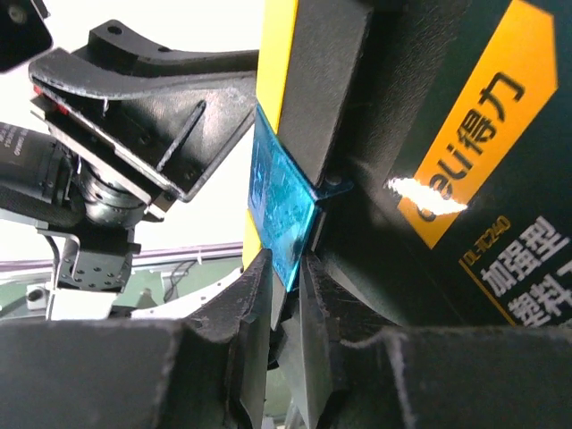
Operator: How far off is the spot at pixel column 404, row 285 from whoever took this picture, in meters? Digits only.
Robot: 0.102
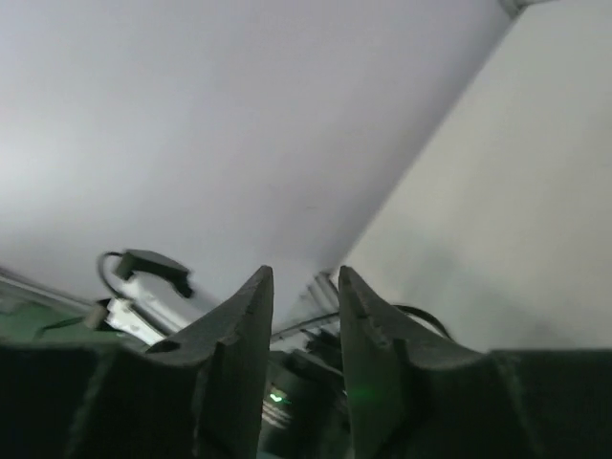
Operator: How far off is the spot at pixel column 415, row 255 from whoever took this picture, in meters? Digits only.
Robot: 0.677
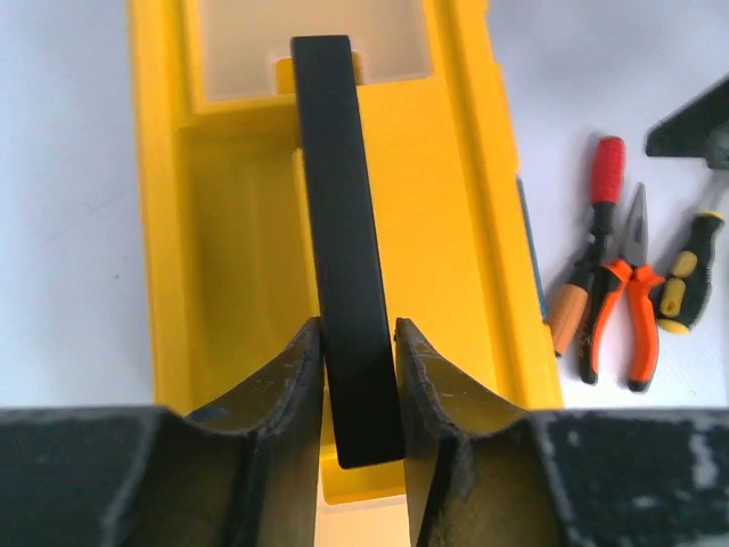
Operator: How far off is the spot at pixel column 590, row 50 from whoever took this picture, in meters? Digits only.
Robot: 0.380
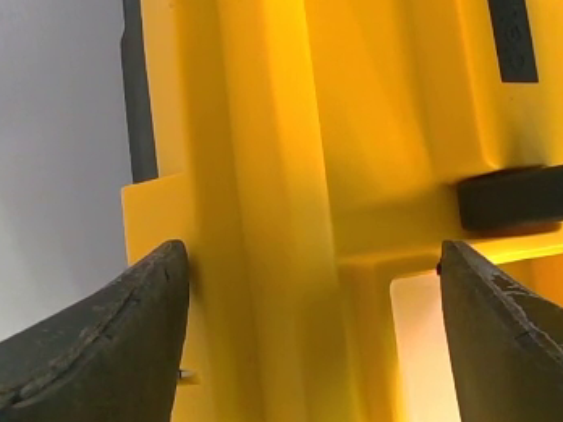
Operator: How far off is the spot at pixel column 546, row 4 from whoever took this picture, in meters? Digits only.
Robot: 0.199
